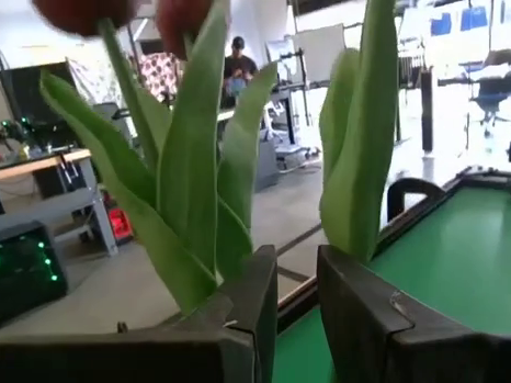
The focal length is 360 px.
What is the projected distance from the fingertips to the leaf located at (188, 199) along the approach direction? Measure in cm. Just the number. 2.8
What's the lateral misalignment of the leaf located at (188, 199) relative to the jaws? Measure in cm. 3.8 to the left
